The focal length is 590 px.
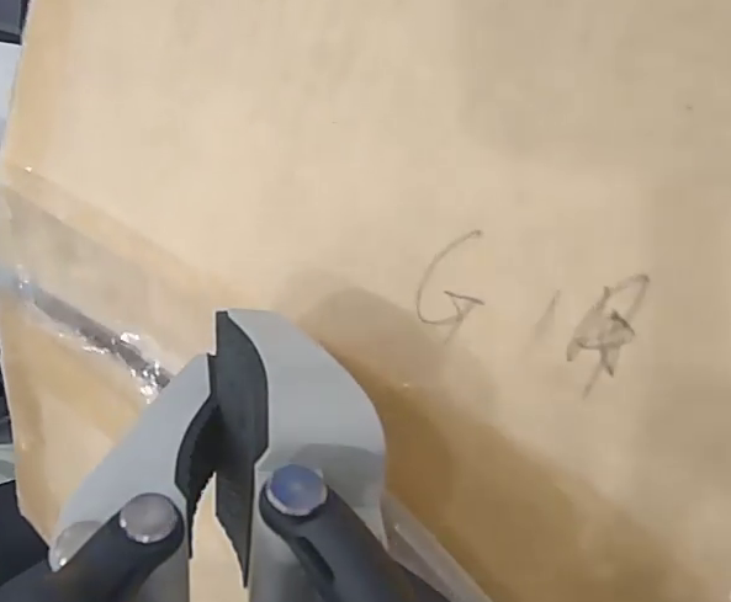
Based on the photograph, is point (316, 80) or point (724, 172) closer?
point (724, 172)

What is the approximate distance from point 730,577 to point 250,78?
122 mm

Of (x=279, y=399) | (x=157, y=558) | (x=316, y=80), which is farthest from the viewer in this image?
(x=316, y=80)

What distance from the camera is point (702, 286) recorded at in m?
0.090

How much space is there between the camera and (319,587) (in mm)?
75

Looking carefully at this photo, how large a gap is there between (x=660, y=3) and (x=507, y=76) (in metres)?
0.023

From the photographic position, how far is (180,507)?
83 millimetres

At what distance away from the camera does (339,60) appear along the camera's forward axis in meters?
0.120

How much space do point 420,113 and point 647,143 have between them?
37mm

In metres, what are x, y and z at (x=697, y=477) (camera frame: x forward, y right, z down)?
(0.090, 0.045, 0.025)

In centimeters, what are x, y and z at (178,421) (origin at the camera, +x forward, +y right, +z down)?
(9.9, -3.3, 2.2)

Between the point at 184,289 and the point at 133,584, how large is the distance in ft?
0.274

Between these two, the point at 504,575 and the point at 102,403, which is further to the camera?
the point at 102,403

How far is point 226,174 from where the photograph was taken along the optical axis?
13.6 cm

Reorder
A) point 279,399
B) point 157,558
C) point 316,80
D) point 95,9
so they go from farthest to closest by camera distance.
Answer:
point 95,9 → point 316,80 → point 279,399 → point 157,558

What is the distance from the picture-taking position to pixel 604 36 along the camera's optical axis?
96 millimetres

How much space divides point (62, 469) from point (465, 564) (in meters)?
0.158

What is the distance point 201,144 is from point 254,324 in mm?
55

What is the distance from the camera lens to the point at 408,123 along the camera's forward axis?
11.3cm

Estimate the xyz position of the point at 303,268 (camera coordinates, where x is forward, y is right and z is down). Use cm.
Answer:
(12.5, -1.4, -0.5)

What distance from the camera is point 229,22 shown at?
0.134 metres

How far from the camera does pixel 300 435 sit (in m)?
0.090
